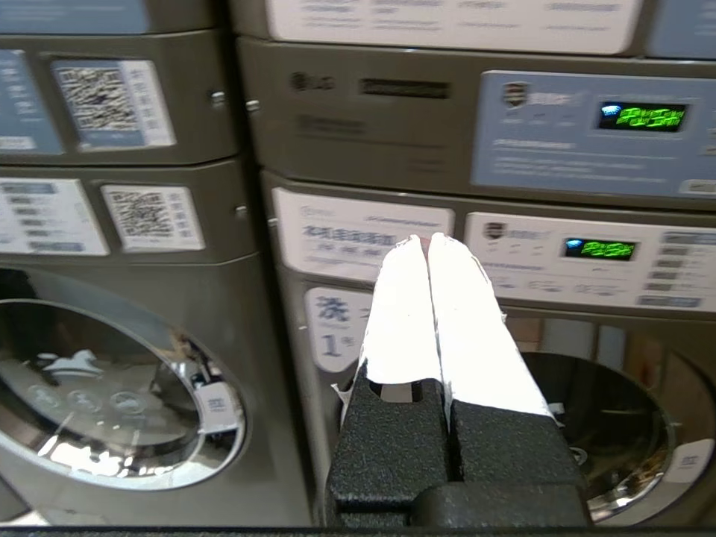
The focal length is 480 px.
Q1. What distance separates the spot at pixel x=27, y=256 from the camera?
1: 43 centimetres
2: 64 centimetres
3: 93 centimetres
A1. 2

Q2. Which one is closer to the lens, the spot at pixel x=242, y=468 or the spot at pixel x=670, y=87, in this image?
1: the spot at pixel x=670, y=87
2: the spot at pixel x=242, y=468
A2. 1

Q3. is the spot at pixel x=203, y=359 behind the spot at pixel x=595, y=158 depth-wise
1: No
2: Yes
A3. 2

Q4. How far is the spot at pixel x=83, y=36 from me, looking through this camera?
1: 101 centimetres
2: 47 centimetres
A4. 2

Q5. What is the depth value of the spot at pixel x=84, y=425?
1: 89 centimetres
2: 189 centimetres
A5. 1

